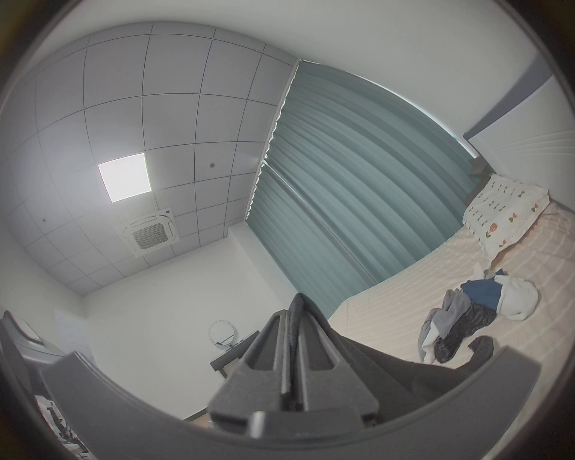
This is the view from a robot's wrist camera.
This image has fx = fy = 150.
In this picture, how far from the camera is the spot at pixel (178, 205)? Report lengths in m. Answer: 2.12
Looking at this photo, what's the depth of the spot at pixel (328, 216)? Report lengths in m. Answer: 2.06
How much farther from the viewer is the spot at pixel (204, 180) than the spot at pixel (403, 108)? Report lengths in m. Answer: 1.15
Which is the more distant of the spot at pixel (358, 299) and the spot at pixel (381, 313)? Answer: spot at pixel (358, 299)
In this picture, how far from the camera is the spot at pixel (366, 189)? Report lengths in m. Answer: 1.57
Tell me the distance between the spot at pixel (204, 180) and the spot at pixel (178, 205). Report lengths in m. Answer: 0.58
